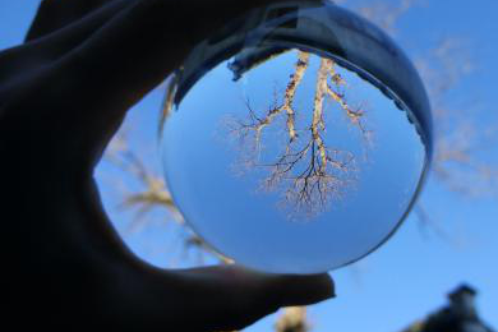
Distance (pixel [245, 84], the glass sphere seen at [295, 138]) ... 2.1 centimeters
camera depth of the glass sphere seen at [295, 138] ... 25.8 centimeters
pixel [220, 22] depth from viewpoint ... 26.1 centimeters
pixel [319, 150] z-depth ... 26.1 centimeters
